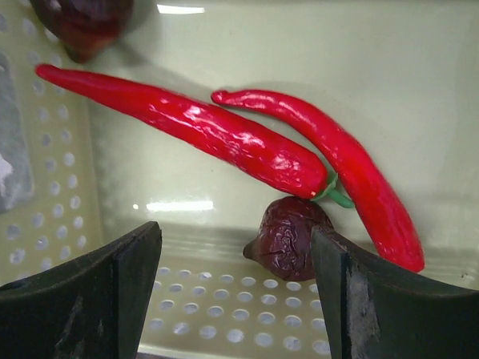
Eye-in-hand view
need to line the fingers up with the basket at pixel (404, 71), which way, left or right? right
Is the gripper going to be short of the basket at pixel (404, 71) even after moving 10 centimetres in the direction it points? no
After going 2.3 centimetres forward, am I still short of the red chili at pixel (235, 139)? yes
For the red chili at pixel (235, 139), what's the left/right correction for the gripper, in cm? left 0.4 centimetres
